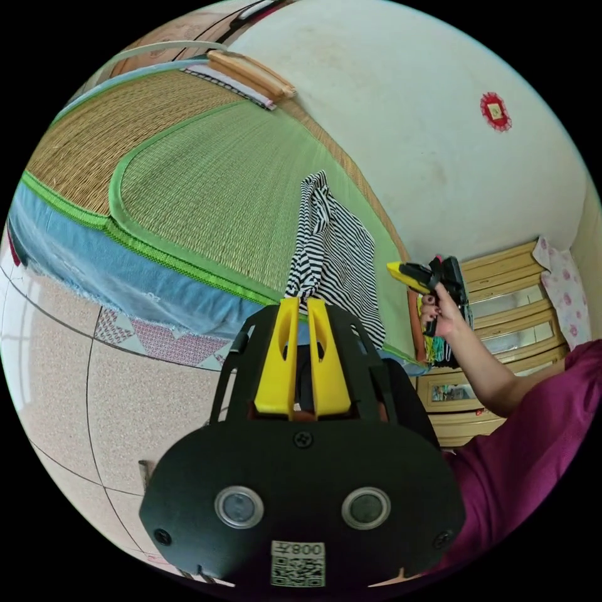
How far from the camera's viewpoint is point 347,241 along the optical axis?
0.618 m

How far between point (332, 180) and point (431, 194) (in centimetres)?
133.2

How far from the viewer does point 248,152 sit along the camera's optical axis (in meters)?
0.369

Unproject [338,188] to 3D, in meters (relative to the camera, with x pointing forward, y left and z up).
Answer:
(0.742, -0.174, 0.569)

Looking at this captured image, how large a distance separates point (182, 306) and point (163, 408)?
0.843 meters

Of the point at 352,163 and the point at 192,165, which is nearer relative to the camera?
the point at 192,165

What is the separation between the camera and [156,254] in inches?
7.53

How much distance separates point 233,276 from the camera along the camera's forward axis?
0.275m

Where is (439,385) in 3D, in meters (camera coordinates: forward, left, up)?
(1.755, -1.797, -1.061)

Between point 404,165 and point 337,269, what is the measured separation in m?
1.467

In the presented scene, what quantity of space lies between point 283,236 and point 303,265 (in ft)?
0.315

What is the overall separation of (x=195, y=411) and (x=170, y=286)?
92.6 centimetres

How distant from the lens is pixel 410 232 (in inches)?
69.26

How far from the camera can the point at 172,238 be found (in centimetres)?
20.8

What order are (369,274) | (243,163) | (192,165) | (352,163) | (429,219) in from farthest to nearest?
(429,219), (352,163), (369,274), (243,163), (192,165)

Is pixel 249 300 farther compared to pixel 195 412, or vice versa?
pixel 195 412

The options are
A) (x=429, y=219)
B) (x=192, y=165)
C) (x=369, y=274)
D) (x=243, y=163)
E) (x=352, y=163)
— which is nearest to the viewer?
(x=192, y=165)

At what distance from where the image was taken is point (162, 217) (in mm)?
197

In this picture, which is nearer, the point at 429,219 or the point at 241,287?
the point at 241,287

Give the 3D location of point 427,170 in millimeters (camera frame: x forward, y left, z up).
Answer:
(1042, -1106, 1196)

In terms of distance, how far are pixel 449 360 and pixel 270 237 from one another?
1.990 m

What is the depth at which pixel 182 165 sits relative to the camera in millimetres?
226

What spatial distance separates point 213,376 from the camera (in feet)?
2.998
